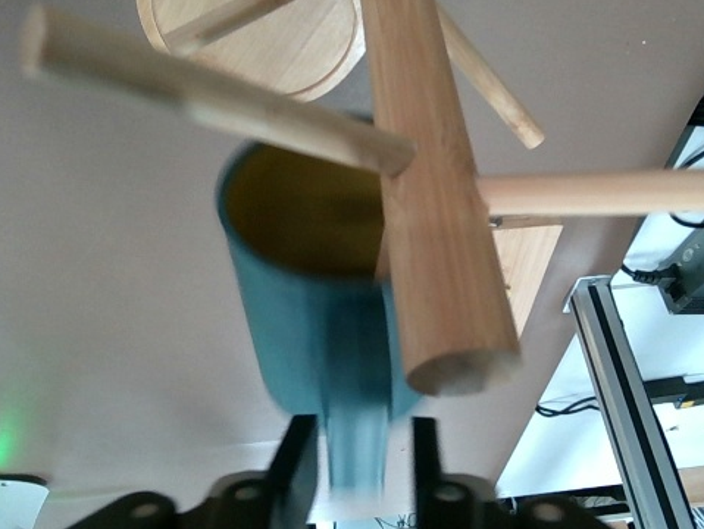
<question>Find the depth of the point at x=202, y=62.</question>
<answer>14.6 in.</answer>
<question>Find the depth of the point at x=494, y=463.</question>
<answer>51.1 in.</answer>
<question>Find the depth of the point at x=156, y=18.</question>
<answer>13.6 in.</answer>
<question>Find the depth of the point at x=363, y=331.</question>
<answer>5.9 in.</answer>
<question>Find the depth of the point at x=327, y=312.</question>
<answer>5.9 in.</answer>
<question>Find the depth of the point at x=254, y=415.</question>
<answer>36.5 in.</answer>
